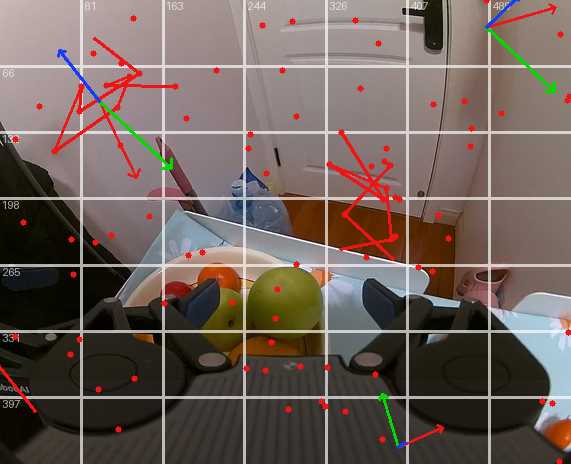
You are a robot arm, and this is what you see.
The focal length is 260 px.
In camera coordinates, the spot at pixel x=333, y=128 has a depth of 111.7 cm.
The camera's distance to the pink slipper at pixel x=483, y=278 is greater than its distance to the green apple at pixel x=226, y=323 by 31.8 cm.
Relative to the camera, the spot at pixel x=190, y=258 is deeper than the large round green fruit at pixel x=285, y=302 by 9.5 cm.
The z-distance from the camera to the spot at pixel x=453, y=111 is 81.1 cm.
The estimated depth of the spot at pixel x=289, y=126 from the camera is 120.3 cm.
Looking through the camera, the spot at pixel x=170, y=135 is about 78.9 cm away.
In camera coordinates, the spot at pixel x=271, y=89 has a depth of 108.8 cm.
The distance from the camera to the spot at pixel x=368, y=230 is 126.8 cm.
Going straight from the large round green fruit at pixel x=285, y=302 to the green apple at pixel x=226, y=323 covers 5.5 cm.
